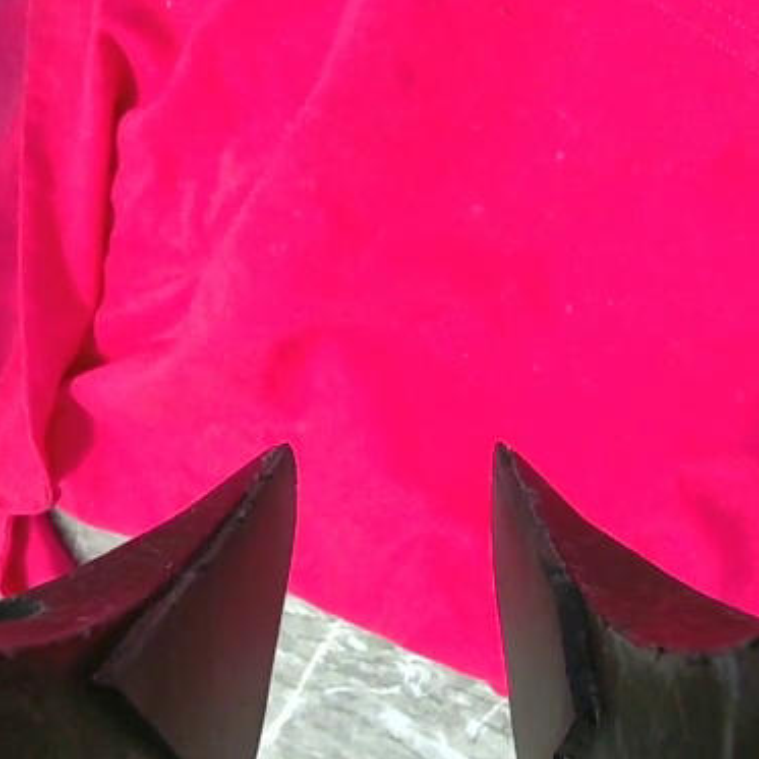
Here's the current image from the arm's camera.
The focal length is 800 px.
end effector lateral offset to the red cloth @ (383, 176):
7 millimetres to the left
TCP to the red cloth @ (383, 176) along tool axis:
123 millimetres
